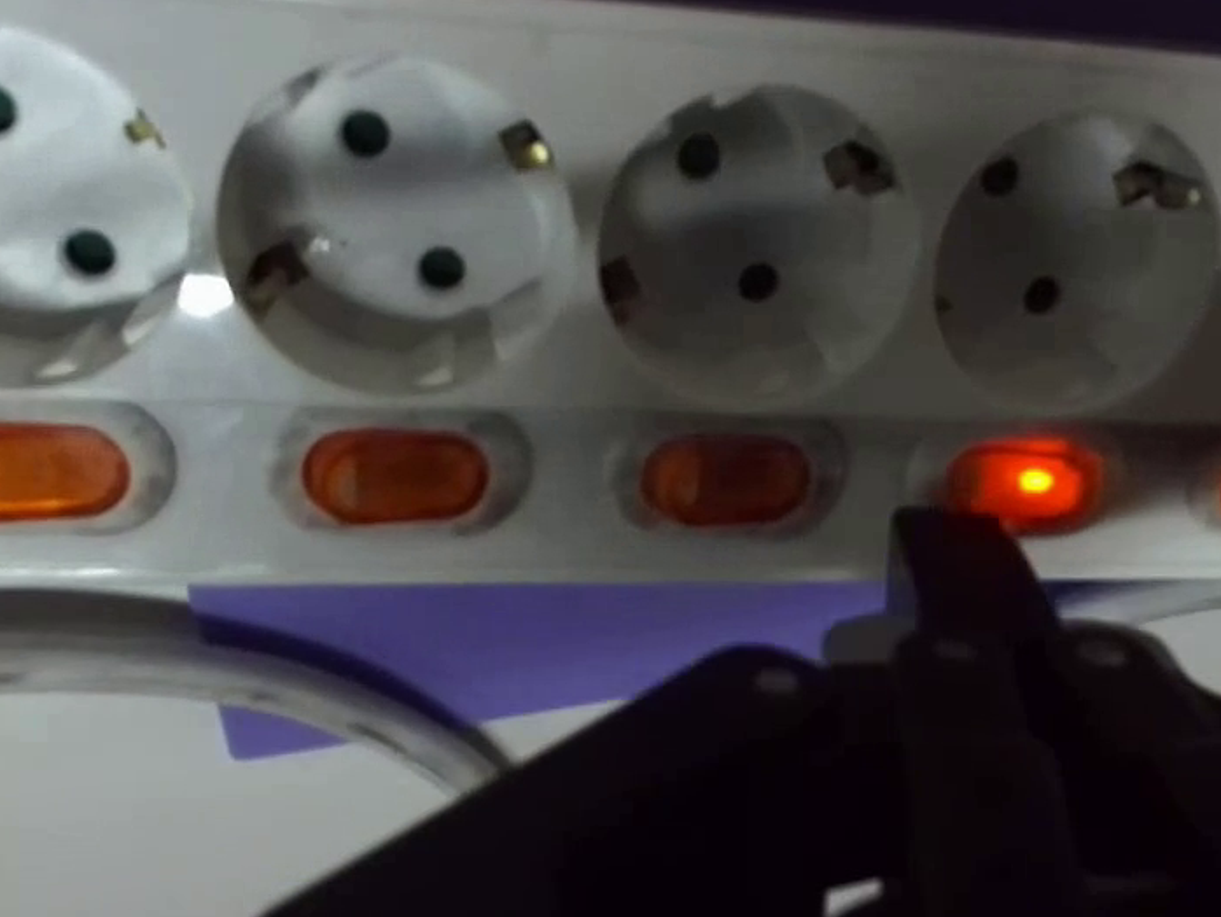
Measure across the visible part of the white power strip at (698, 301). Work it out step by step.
Real span: about 7.2 cm
Endpoints: (674, 577), (723, 14)
Apparent span = sqrt((723 - 674)^2 + (577 - 14)^2) = 565 px
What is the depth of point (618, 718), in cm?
11.4
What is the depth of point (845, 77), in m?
0.147
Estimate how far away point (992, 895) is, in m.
0.085
